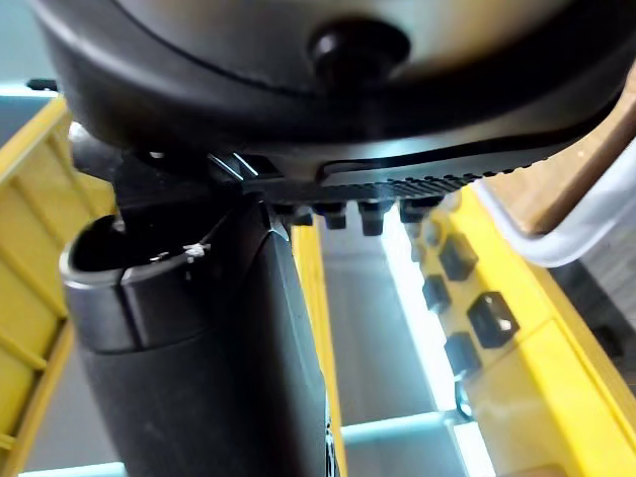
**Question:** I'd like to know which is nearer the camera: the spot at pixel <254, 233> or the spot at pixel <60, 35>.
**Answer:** the spot at pixel <60, 35>

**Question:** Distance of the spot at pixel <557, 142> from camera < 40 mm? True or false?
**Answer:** false

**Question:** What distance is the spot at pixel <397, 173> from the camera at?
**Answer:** 68 mm

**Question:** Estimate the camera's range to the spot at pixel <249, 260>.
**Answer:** 66 mm

